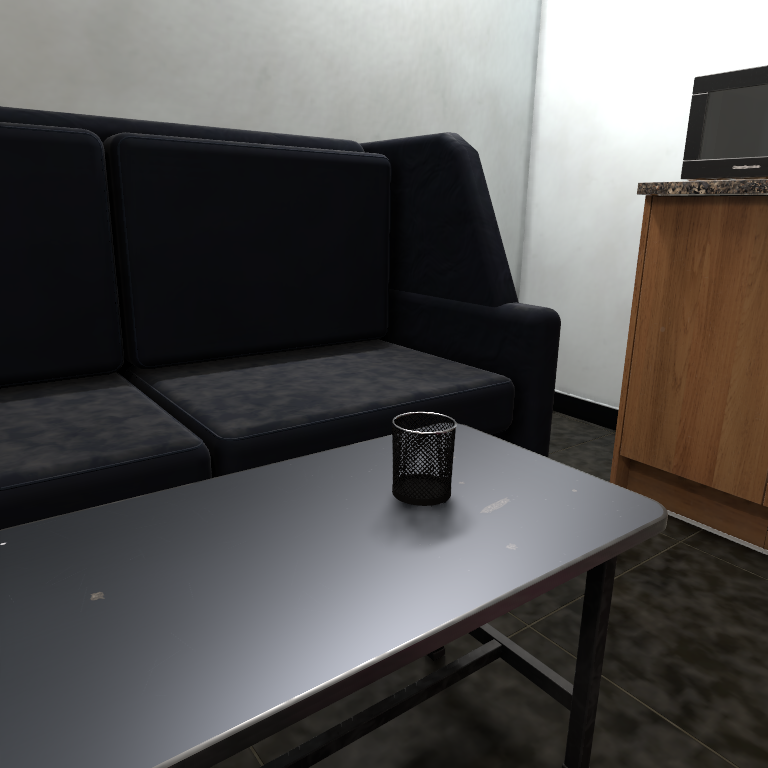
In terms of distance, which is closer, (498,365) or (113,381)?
(113,381)

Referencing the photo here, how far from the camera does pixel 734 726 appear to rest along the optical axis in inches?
41.37

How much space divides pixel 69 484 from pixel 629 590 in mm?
1190

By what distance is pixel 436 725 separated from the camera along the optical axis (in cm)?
104.1

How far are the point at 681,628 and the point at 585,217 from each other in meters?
1.655

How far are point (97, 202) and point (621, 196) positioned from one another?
1812mm

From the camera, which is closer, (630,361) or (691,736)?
(691,736)

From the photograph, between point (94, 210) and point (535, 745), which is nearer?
point (535, 745)

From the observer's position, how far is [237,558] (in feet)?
2.287

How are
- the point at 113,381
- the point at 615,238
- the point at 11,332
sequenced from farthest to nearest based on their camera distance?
the point at 615,238
the point at 113,381
the point at 11,332

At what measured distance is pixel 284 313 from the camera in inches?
68.18

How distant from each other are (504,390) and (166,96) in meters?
1.233

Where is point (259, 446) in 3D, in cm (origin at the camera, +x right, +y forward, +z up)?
(-23.2, 116.2, -11.7)

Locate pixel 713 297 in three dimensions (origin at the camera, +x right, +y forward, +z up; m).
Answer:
(0.814, 1.538, 0.214)

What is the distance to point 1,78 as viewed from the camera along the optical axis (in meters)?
1.503

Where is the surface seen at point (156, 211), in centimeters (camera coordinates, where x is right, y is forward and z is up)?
(-53.7, 146.9, 40.7)

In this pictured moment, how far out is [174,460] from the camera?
1.071 m

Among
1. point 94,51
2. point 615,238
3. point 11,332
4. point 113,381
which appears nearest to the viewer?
point 11,332

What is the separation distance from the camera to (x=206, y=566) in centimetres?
68.0

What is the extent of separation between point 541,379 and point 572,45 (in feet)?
5.145

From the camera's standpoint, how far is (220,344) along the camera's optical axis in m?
1.640

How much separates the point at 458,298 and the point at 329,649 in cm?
130.2

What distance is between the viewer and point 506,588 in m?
0.651
